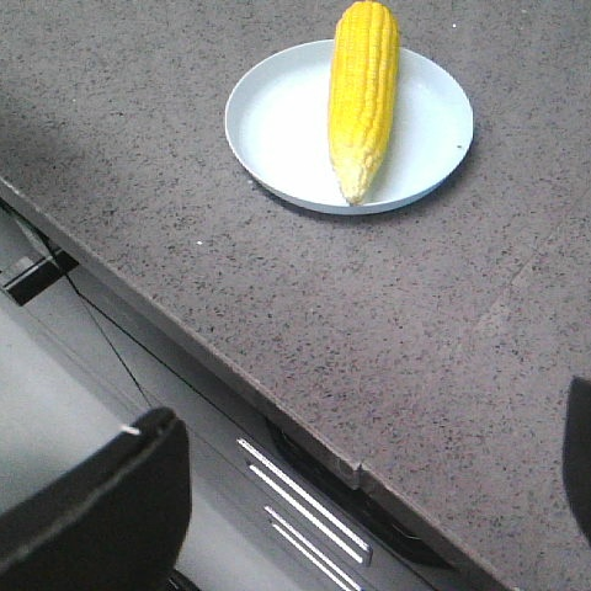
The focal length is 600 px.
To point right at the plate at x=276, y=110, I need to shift eight centimetres to the left and three centimetres up.
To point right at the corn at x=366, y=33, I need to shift one centimetre to the left and eight centimetres up.
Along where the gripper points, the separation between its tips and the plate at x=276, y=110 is thirty-nine centimetres.
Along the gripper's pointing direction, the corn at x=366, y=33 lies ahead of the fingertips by thirty-eight centimetres.
